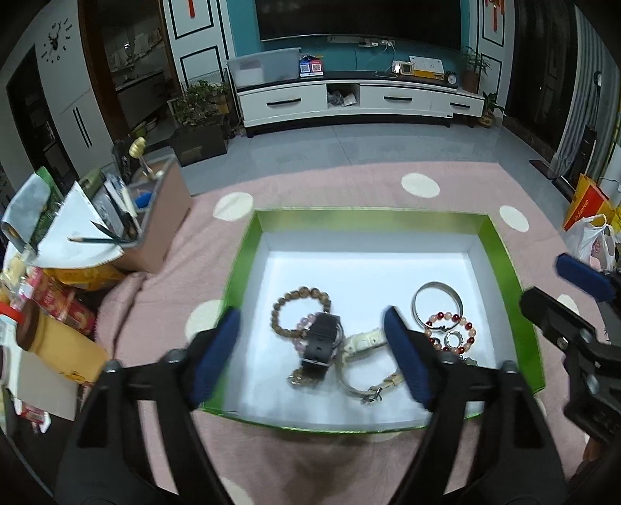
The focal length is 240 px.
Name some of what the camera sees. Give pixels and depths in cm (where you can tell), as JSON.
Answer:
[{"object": "black watch", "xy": [320, 343], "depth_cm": 16.8}, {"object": "pink dotted cloth", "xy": [349, 467]}, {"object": "cream watch", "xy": [363, 343], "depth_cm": 18.3}, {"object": "green box", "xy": [501, 250], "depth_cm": 19.6}, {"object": "silver bangle", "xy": [436, 289]}, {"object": "pink organiser box", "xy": [162, 217], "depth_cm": 31.0}]

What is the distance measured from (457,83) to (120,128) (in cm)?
328.8

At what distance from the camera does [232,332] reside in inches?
3.84

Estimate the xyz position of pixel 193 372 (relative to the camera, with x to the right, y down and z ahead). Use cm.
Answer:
(-4.0, 4.3, 6.6)

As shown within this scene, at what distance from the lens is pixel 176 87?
4.607 ft

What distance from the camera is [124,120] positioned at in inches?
65.68

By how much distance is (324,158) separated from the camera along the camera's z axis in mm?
1323

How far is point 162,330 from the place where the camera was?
242 mm

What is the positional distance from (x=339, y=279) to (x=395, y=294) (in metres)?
0.068

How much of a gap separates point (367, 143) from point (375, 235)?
4.444 feet

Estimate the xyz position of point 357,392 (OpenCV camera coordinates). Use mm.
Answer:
(43, 132, 184)

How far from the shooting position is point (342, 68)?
151.6cm

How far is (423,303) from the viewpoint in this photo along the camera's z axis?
0.792ft

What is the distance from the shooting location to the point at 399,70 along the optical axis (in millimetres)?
1452

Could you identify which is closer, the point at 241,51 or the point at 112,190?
the point at 112,190

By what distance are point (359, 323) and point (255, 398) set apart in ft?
0.428

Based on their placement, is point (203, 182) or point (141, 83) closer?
point (203, 182)

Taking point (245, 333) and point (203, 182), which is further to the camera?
point (203, 182)
